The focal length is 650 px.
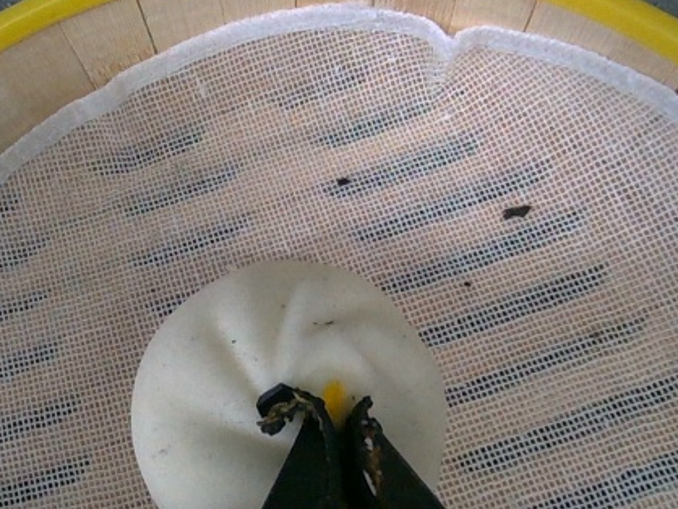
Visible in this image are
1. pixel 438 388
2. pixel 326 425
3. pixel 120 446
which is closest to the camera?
pixel 326 425

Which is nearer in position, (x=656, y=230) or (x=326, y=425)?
(x=326, y=425)

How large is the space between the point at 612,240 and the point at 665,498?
5.4cm

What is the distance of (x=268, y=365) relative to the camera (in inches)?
3.73

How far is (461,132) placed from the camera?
160 mm

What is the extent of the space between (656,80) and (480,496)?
0.09 meters

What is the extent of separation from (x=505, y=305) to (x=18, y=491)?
111 millimetres

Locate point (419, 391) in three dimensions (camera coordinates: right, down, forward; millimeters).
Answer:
(13, 22, 104)

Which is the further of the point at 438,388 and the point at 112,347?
the point at 112,347

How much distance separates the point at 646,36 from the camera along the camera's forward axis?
133mm

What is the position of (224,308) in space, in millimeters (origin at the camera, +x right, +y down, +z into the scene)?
(-18, 9, 101)

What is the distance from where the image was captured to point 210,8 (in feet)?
0.48

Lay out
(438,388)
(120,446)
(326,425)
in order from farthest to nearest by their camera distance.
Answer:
(120,446), (438,388), (326,425)

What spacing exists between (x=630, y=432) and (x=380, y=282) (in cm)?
5.9

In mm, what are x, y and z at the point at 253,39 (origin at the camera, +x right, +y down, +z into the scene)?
(-20, -50, 154)

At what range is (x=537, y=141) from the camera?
0.509 ft

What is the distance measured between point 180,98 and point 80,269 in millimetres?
48

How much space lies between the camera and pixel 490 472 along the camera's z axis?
0.13 meters

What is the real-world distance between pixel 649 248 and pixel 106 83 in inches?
5.00

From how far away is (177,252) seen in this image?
0.15 metres

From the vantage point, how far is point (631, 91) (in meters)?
0.14

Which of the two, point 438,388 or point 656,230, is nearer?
point 438,388

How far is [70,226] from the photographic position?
150 millimetres
